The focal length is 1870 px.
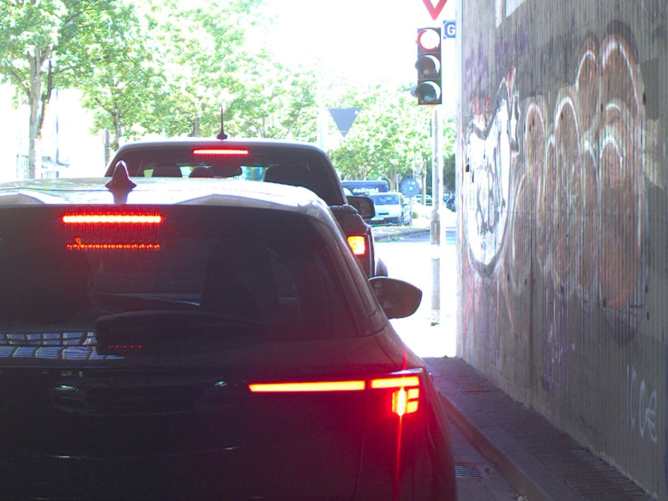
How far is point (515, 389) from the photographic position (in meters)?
13.3

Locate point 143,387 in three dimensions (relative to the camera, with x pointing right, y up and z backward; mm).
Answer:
(-437, -314, -4304)

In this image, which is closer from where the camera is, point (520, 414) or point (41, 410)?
point (41, 410)

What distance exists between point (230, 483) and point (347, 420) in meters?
0.32

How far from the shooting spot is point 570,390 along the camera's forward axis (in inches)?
437

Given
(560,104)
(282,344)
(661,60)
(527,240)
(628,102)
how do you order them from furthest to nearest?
1. (527,240)
2. (560,104)
3. (628,102)
4. (661,60)
5. (282,344)

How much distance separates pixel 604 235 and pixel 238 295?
18.5ft

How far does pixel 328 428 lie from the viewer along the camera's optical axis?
4.38 meters

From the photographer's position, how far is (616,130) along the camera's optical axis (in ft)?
31.7

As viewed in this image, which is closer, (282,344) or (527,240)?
(282,344)

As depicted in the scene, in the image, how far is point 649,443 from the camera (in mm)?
8912

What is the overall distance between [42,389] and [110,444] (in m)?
0.20

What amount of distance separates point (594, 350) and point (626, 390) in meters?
0.92

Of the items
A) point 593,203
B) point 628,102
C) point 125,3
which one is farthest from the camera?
point 125,3

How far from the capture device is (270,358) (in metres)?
4.46

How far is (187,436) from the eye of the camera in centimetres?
430

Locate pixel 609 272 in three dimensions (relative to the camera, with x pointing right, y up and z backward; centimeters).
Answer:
(146, -12, -993)

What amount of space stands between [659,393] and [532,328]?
3860mm

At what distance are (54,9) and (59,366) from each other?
51.9m

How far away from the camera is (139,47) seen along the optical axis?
59.8m

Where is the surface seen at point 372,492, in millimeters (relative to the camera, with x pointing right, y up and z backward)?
(89, -561, -4385)

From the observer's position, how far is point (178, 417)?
13.7 feet

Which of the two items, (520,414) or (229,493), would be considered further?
(520,414)
